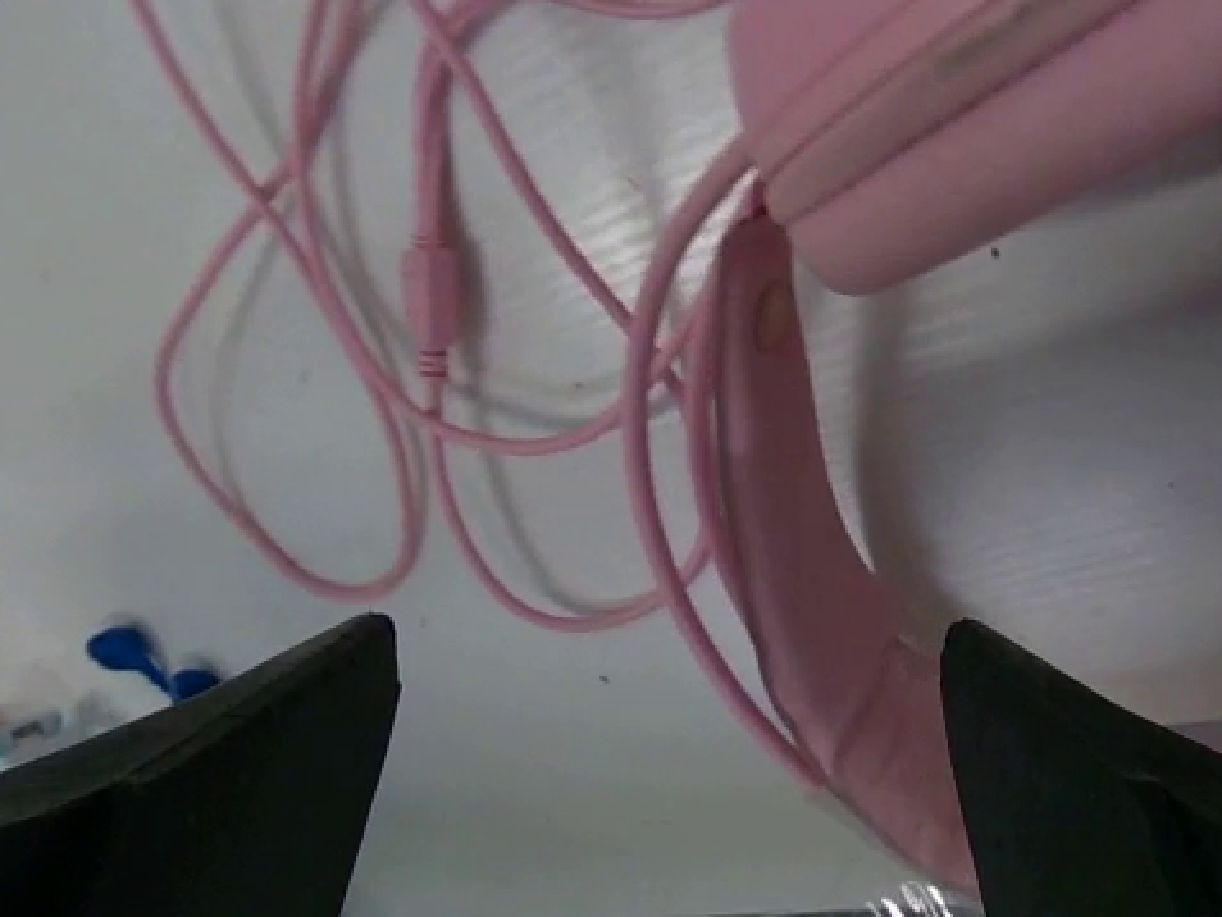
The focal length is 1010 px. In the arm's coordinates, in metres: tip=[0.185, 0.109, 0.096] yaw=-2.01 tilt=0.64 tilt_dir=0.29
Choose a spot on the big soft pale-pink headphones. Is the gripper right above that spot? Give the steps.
Big soft pale-pink headphones: at (1015, 37)
Where the gripper would land: (787, 526)
Error right in the picture ≈ 0.043 m
Error up in the picture ≈ 0.081 m
Picture right, in the arm's axes = (cos(yaw), sin(yaw)) = (cos(-2.01), sin(-2.01)) = (-0.425, -0.905)
Picture up, in the arm's axes = (-sin(yaw), cos(yaw)) = (0.905, -0.425)
Move = error right * picture right + error up * picture up = 0.043 * (-0.425, -0.905) + 0.081 * (0.905, -0.425) = (0.055, -0.073) m
Goal = tip + move = (0.185, 0.109) + (0.055, -0.073) = (0.240, 0.036) m
Length of the move = sqrt(0.055^2 + (-0.073)^2) = 0.091 m
Lined up (within 0.02 m)? 0.091 >= 0.02, so no
